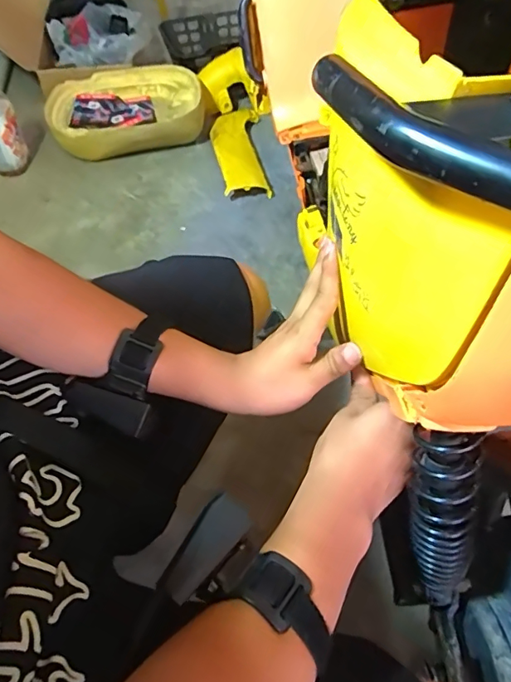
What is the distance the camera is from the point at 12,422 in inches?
14.97

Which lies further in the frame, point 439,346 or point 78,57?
point 78,57

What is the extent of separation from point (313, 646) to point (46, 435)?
9.92 inches

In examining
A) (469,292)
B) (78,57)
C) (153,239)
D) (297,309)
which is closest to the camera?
(469,292)

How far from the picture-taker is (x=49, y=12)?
1.45 m

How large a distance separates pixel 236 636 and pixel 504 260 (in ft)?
0.76

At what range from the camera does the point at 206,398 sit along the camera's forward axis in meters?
0.41

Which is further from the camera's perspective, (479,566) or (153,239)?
(153,239)

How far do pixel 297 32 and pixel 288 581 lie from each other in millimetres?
822

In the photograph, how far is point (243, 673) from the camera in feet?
0.80

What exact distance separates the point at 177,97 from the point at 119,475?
109.5 cm

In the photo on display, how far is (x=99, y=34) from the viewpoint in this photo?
1378 mm

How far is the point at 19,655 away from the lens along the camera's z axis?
28.6 cm

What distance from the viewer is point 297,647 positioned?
0.27 meters

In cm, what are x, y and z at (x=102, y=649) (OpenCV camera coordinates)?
(-10.0, 20.2, 31.8)

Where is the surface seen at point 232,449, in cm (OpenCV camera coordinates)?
(-3.5, 16.5, 73.9)

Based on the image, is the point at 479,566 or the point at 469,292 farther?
the point at 479,566

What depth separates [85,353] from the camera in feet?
1.39

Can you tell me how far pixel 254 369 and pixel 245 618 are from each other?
0.19 m

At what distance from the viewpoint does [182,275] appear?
598mm

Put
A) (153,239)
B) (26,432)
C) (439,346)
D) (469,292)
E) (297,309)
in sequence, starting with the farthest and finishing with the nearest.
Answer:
(153,239), (297,309), (26,432), (439,346), (469,292)

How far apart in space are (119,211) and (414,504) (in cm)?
92.2

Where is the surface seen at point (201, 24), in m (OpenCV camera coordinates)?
(-0.158, -0.932, 1.432)
